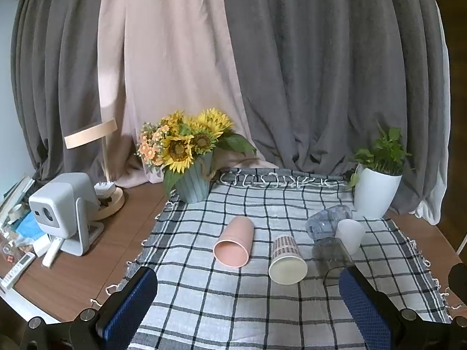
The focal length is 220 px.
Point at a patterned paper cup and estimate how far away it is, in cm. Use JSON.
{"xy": [287, 260], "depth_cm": 40.0}
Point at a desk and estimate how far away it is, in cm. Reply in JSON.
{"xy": [114, 249], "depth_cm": 49.5}
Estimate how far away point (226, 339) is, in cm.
31.8
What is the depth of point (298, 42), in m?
0.495
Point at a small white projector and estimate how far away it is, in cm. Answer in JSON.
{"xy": [65, 213], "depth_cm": 39.1}
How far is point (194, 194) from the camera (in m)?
0.665
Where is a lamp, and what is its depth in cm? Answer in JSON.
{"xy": [92, 134], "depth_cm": 48.3}
